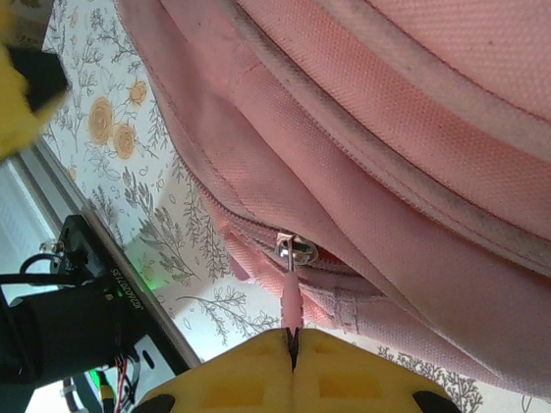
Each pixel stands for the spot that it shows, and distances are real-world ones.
the point at [360, 228] to the point at [486, 392] straight line	11.0 cm
depth at the point at [360, 228]	9.1 cm
the point at [54, 379] distance from lens	24.9 cm
the point at [64, 55] distance from viewpoint	36.0 cm
